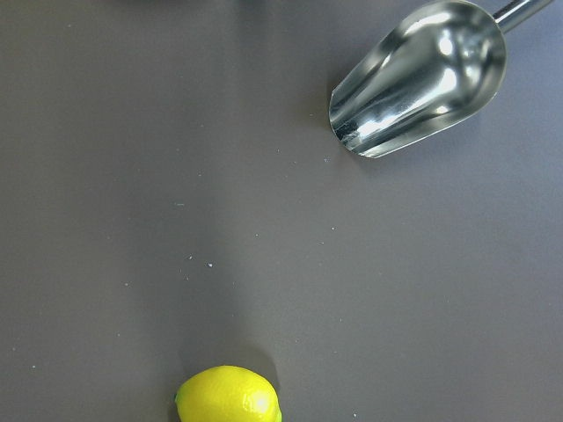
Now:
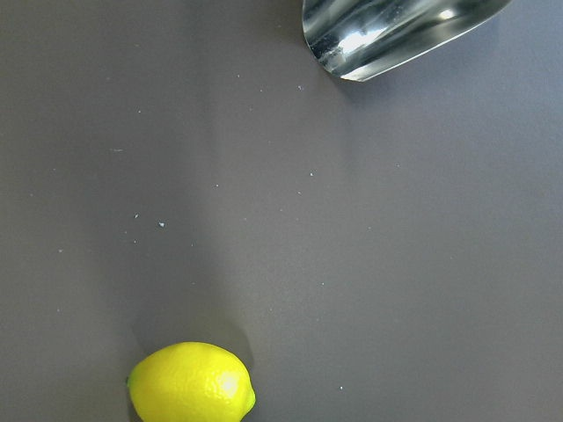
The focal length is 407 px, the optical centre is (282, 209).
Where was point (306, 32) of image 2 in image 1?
[332, 119]
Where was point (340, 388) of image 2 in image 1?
[354, 415]
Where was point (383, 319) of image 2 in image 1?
[391, 353]
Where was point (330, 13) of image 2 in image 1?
[351, 106]
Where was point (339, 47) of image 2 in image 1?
[357, 131]
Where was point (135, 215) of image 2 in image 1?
[190, 257]
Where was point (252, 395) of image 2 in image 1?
[280, 413]
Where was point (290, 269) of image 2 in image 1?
[313, 306]
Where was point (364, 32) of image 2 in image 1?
[377, 121]
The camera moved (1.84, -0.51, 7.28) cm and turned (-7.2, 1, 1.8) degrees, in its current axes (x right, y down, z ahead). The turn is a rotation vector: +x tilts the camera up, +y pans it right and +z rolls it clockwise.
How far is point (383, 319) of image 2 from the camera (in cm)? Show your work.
Match in image 1: (391, 353)
Lens distortion: small
Corrected for the turn = (391, 353) rotated by (7.2, -1, -1.8) degrees = (383, 294)
Shift in y = 294 - 319 = -25 px
Pixels from centre = 294 - 209 = 85 px
Depth = (focal length * move down - pixels from centre * move ahead) / shift = (407 * (-0.51) - 85 * 7.28) / (-25) = (-207.57 - 618.8) / (-25) = -826.37 / (-25) = 33.1 cm
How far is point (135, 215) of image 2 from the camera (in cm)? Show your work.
Match in image 1: (190, 257)
Lens distortion: small
Corrected for the turn = (190, 257) rotated by (7.2, -1, -1.8) degrees = (184, 209)
Shift in x = 184 - 135 = 49 px
Pixels from centre = 184 - 282 = -98 px
Depth = (focal length * move right - pixels from centre * move ahead) / shift = (407 * 1.84 - (-98) * 7.28) / 49 = (748.88 - (-713.44)) / 49 = 1462.32 / 49 = 29.8 cm
